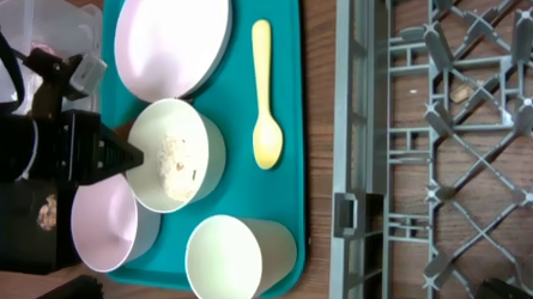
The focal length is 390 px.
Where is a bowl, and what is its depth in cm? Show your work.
Pixel: (177, 139)
Endpoints: (175, 210), (178, 100)
Apparent size = sqrt((178 - 175)^2 + (210 - 100)^2) = 110 px
Actual size ≈ 11.8 cm
Distance = focal length * actual size / apparent size = 390 * 11.8 / 110 = 41.8 cm
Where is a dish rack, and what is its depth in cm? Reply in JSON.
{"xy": [489, 77], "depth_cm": 30.2}
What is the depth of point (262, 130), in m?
0.392
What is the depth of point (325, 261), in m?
0.362
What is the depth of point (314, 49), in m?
0.388
